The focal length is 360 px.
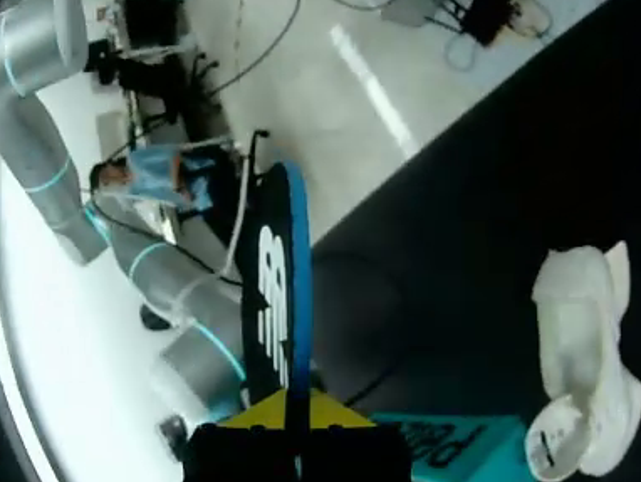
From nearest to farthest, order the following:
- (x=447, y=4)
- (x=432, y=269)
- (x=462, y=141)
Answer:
(x=462, y=141), (x=432, y=269), (x=447, y=4)

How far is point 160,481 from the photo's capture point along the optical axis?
228.0 cm

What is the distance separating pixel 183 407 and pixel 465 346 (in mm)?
391

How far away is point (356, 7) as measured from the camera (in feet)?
4.194

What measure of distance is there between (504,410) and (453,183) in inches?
13.13

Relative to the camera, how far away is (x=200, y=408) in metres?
0.365

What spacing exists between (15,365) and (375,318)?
3168 mm

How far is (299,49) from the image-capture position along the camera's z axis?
180.0cm

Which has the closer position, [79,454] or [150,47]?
[79,454]

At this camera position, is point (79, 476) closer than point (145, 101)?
Yes

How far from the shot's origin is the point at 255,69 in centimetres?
225.3

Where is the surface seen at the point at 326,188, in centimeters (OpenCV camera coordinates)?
(3.4, -29.1, 197.1)

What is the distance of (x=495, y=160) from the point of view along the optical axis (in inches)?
14.36

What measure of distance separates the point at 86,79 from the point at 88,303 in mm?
2542

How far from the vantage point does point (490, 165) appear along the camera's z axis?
37.2cm

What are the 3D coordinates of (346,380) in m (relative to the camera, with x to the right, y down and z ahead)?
(0.065, 0.334, 0.806)

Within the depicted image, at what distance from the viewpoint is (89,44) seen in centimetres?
307.0

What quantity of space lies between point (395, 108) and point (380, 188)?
0.967 m

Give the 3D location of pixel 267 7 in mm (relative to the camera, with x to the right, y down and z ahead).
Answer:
(-318, -1517, 1921)

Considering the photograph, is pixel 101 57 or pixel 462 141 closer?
pixel 462 141

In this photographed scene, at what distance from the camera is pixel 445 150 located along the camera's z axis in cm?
42.0

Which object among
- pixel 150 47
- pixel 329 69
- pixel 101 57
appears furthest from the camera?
pixel 150 47

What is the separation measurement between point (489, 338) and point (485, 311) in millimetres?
40
